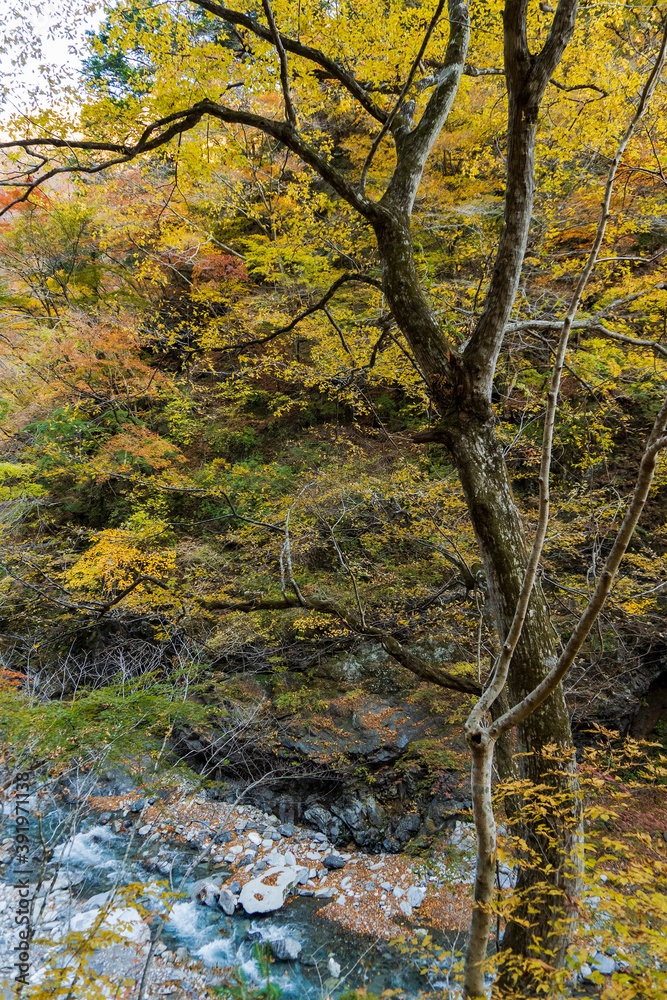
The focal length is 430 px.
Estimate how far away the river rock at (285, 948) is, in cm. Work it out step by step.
Edges: (269, 947), (302, 947)
Physical size ≈ 35.9 cm
Apparent size = 302 - 269 = 33 px
Distance = focal length * physical size / apparent size = 430 * 35.9 / 33 = 467.8 cm
